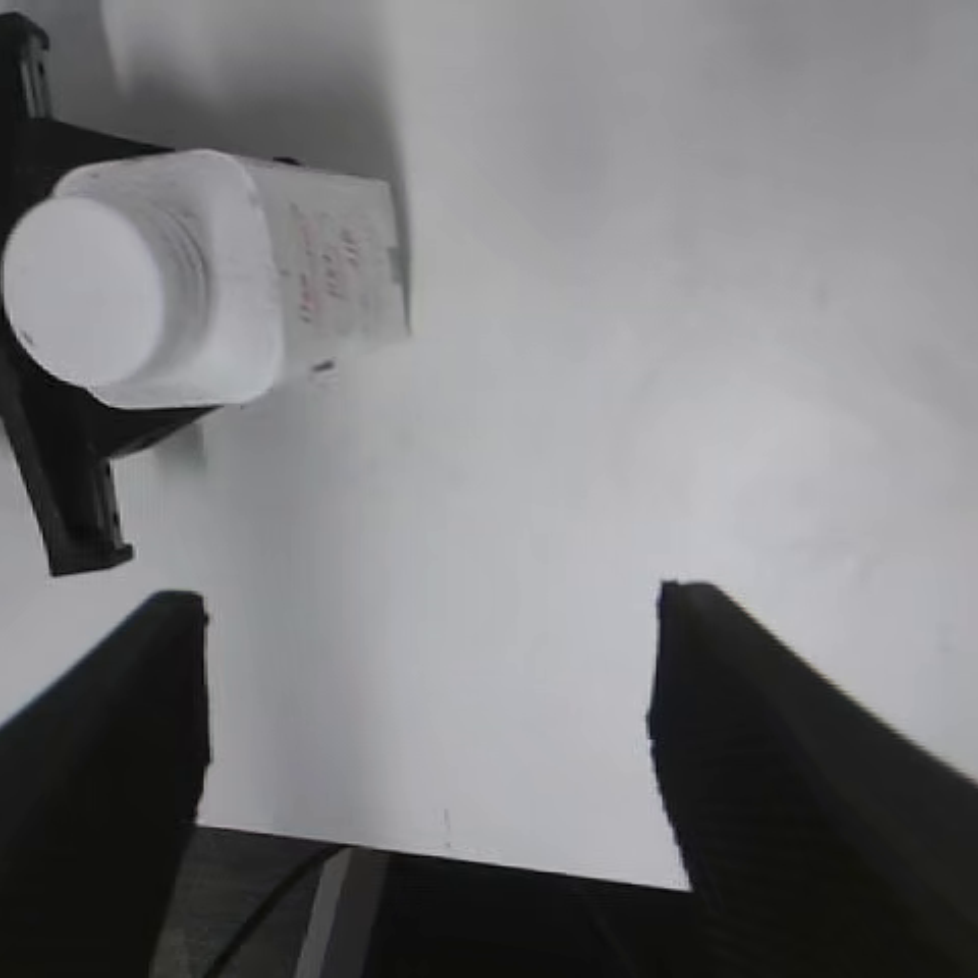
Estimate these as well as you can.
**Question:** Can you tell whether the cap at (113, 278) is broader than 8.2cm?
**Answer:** No.

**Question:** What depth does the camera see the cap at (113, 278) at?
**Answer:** About 20.6cm.

